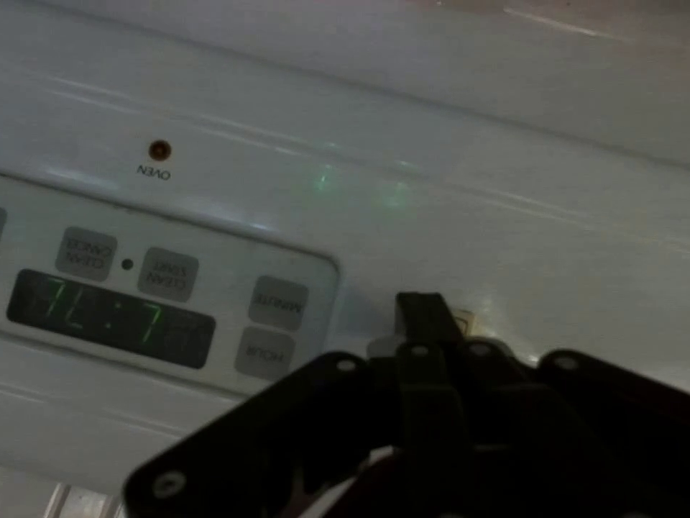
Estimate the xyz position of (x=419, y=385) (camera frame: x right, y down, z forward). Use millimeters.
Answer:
(15, 26, 106)

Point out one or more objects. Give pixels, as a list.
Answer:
- small square yellowish button [463, 321]

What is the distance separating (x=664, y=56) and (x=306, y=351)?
0.761 ft

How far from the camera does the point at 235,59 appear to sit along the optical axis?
19.4 cm

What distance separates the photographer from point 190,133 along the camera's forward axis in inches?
7.32

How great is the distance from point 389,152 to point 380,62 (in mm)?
94

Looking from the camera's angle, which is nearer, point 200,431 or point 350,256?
point 200,431

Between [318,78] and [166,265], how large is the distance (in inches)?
3.44

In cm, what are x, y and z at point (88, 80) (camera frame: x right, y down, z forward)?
(-9.2, -6.4, 18.6)

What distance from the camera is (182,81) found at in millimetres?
189

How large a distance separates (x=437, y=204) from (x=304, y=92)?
63 millimetres

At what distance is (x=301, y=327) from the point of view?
0.182 meters

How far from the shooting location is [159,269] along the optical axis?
0.598 feet

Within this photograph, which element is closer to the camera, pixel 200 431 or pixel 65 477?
pixel 200 431

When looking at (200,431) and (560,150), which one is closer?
(200,431)

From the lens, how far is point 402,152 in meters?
0.190

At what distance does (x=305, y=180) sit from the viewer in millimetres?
186

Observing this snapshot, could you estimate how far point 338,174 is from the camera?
18.7 centimetres
